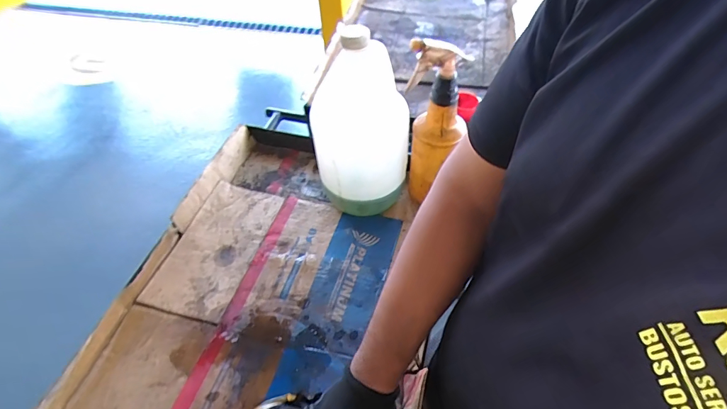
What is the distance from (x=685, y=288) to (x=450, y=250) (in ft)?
0.791

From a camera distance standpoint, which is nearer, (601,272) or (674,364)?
(674,364)

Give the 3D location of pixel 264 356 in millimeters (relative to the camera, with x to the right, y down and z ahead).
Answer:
(-139, 217, 572)

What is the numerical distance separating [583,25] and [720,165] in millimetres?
122

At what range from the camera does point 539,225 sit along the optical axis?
0.822ft

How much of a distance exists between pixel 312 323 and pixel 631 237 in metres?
0.490

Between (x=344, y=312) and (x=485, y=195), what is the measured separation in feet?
1.070

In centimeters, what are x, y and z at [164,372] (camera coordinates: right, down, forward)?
(-27.4, 23.3, 56.7)

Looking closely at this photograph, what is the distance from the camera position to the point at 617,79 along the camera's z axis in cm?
20.4

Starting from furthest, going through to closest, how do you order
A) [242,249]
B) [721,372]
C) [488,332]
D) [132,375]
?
[242,249] → [132,375] → [488,332] → [721,372]

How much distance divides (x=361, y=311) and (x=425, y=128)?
0.997 feet

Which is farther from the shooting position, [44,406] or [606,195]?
[44,406]

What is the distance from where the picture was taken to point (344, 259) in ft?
2.181

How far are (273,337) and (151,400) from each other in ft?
0.561

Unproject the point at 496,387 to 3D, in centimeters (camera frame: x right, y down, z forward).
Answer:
(10.4, 14.3, 29.7)

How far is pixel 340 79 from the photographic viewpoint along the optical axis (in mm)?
601

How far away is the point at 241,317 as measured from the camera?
2.012 ft

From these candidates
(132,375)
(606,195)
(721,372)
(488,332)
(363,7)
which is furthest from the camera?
(363,7)

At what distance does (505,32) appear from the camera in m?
1.176

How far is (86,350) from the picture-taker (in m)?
0.571

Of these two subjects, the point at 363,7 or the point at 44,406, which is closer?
the point at 44,406

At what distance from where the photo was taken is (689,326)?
156 mm

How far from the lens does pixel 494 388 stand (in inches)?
11.77
